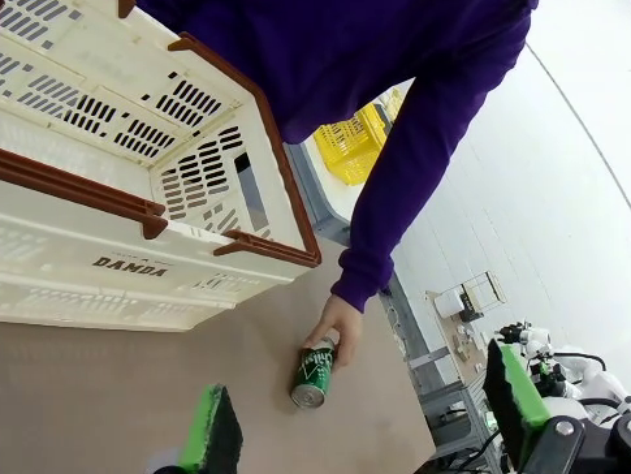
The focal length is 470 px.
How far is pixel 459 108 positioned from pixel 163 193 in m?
0.49

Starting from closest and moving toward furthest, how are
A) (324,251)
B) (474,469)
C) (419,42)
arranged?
(419,42)
(324,251)
(474,469)

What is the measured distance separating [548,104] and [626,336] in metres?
2.21

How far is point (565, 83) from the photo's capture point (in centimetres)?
379.6

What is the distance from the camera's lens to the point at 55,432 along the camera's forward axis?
0.34 meters

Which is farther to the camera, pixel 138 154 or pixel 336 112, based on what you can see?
pixel 336 112

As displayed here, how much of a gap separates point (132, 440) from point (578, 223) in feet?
13.60

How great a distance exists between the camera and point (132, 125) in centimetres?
55.1

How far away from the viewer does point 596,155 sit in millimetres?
3640

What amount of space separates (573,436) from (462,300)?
296.6 cm

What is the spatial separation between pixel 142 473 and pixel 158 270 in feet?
0.69

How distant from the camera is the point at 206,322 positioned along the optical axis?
0.61 meters

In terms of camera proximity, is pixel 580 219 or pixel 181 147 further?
pixel 580 219

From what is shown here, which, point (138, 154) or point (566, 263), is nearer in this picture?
point (138, 154)

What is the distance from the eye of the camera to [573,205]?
3741mm

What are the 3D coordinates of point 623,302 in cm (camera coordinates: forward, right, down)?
(345.6, 266.3, 56.2)

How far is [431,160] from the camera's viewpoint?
763 millimetres

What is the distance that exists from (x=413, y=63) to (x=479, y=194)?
3727mm

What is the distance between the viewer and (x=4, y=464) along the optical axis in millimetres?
285

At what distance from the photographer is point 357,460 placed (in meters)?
0.76

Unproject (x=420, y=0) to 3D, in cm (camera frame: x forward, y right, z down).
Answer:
(64.0, 15.6, -35.7)

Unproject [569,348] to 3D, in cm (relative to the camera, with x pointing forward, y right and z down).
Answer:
(368.2, 223.7, 98.1)

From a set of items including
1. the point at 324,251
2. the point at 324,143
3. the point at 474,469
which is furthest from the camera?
the point at 474,469
